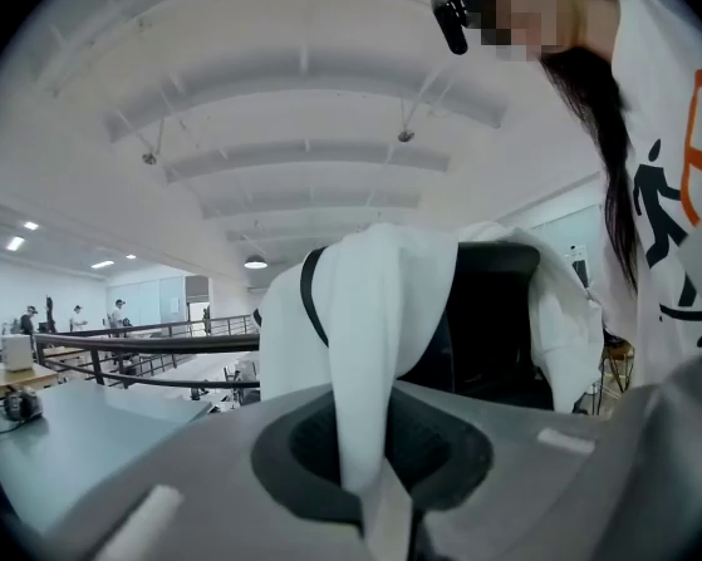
please estimate depth for the spot at pixel 344,177
(in m) Digits only.
3.68
please estimate depth for the spot at pixel 294,128
(in m) Digits only.
2.40
please estimate depth for the spot at pixel 471,201
(in m) Digits only.
3.09
please estimate depth for the spot at pixel 417,161
(in m) Digits only.
3.24
please estimate depth for the spot at pixel 251,277
(in m) Digits only.
6.75
